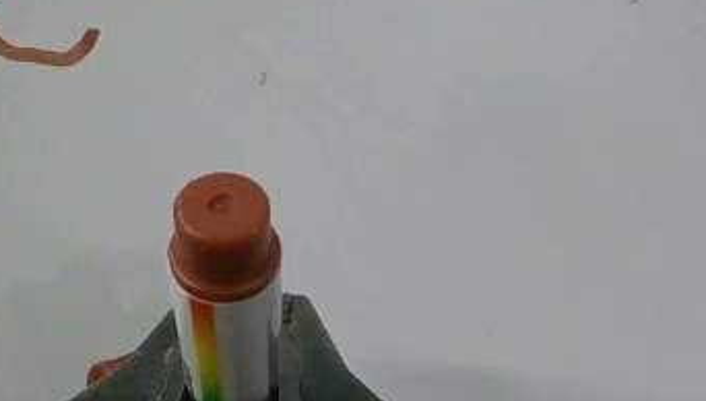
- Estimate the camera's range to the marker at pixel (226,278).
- 87 millimeters.
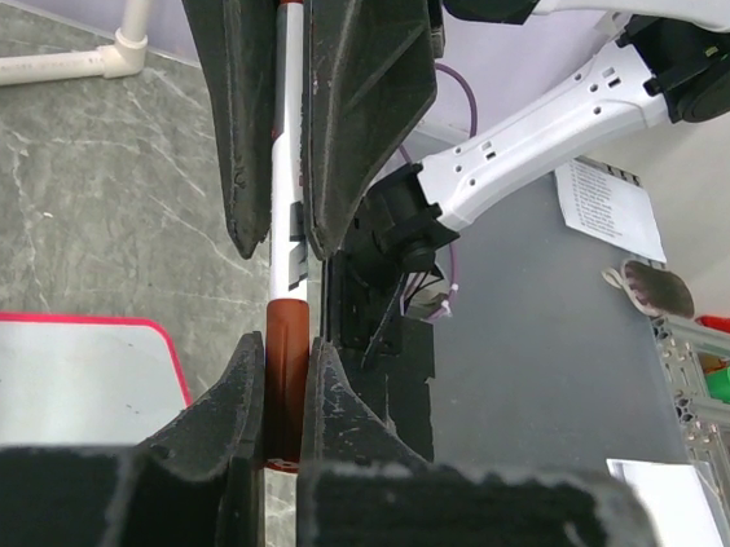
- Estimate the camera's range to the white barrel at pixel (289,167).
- 147 millimeters.
